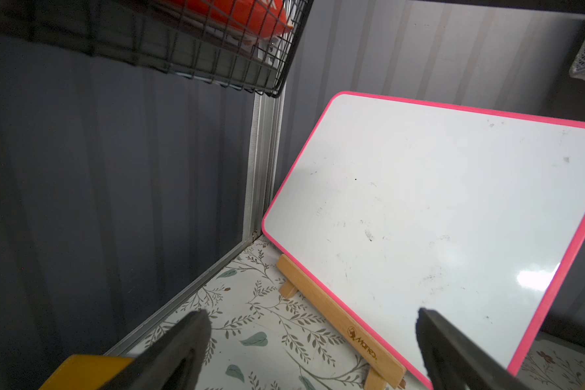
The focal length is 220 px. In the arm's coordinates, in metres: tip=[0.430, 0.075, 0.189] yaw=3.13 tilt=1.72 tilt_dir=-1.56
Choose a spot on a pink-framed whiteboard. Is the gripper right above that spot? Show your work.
Pink-framed whiteboard: pixel (438, 211)
Where the gripper would land: below the picture
Gap right in the picture ≈ 0.147 m
Gap up in the picture ≈ 0.159 m
Picture right, in the arm's axes = (cos(yaw), sin(yaw)) = (cos(3.13), sin(3.13)) = (-1.000, 0.012)
Picture up, in the arm's axes = (-sin(yaw), cos(yaw)) = (-0.012, -1.000)
Move = gap right × picture right + gap up × picture up = 0.147 × (-1.000, 0.012) + 0.159 × (-0.012, -1.000) = (-0.149, -0.157) m
New position = tip + move = (0.430, 0.075) + (-0.149, -0.157) = (0.281, -0.082) m
Length of the move = √((-0.149)² + (-0.157)²) = 0.216 m
Lined up (within 0.02 m)? 0.216 ≥ 0.02, so no
